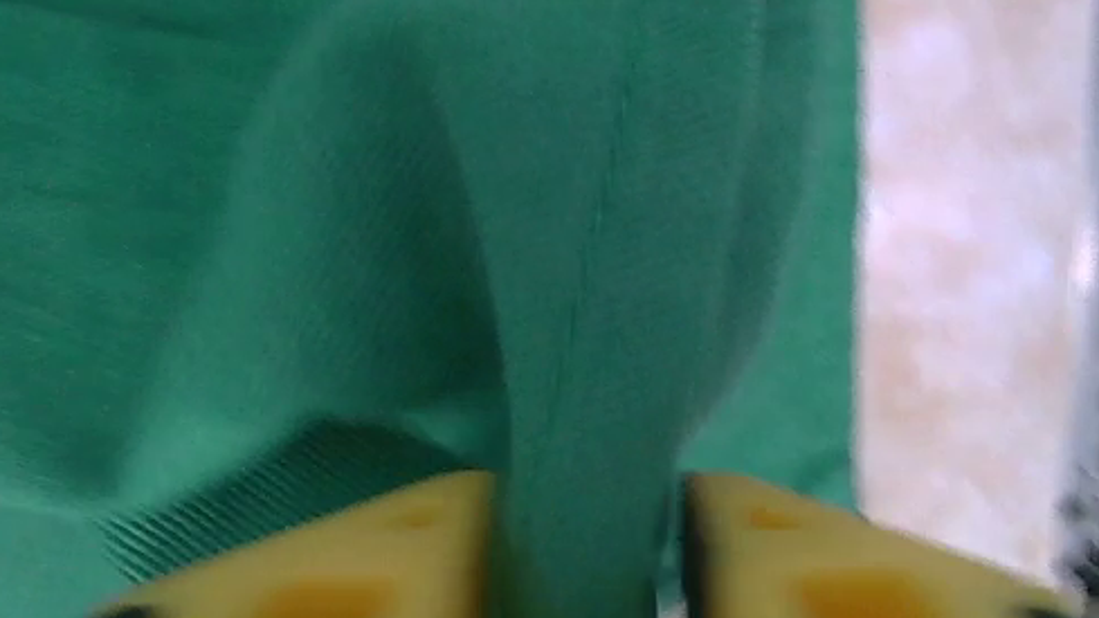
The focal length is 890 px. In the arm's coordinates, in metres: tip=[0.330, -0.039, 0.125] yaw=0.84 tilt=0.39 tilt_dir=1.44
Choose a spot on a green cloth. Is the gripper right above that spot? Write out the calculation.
Green cloth: at (344, 147)
Spot straight below the gripper: (592, 514)
Gap right in the image ≈ -0.018 m
Gap up in the image ≈ 0.028 m
Image right, in the arm's axes = (cos(yaw), sin(yaw)) = (cos(0.84), sin(0.84)) = (0.667, 0.745)
Image up, in the arm's axes = (-sin(yaw), cos(yaw)) = (-0.745, 0.667)
Move = gap right × image right + gap up × image up = -0.018 × (0.667, 0.745) + 0.028 × (-0.745, 0.667) = (-0.033, 0.005) m
New position = tip + move = (0.330, -0.039) + (-0.033, 0.005) = (0.297, -0.034) m
Length of the move = √((-0.033)² + 0.005²) = 0.033 m
Lined up (within 0.02 m)? 0.033 ≥ 0.02, so no
